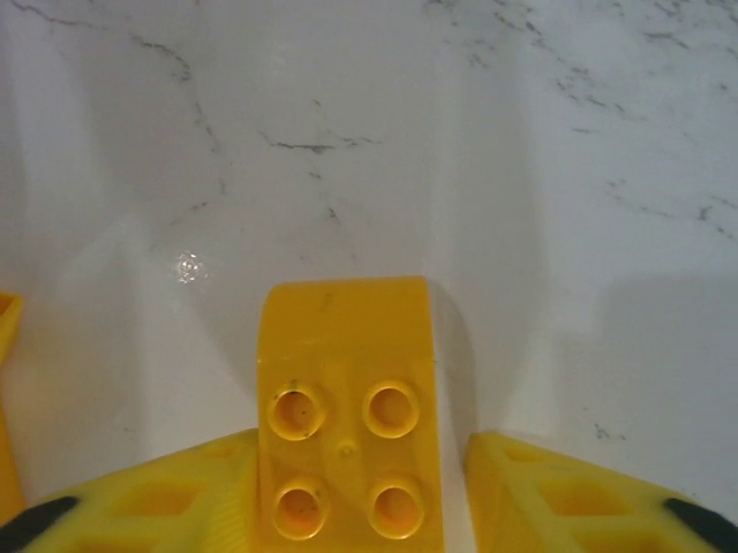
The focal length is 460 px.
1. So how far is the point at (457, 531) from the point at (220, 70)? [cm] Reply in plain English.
In the real scene, the point at (457, 531) and the point at (220, 70) are separated by 11.6 centimetres, point to point.
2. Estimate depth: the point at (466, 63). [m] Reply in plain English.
In camera coordinates, the point at (466, 63) has a depth of 0.102 metres.
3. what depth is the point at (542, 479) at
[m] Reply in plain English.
The camera sees the point at (542, 479) at a depth of 0.070 metres.
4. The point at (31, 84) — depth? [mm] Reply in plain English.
In this image, the depth of the point at (31, 84) is roughly 110 millimetres.
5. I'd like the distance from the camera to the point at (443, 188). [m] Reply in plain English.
From where the picture was taken, the point at (443, 188) is about 0.100 metres away.
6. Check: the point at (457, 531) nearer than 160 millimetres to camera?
yes
